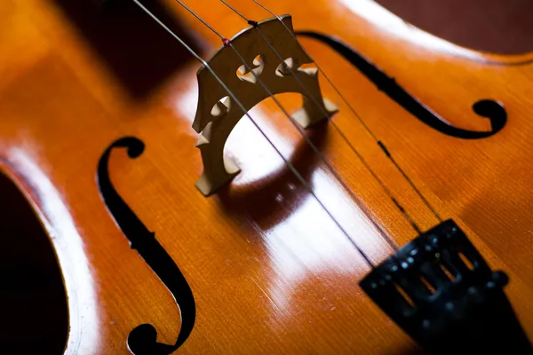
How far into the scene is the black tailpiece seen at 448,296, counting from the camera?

14.5 in

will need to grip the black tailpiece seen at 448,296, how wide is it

2.3 in

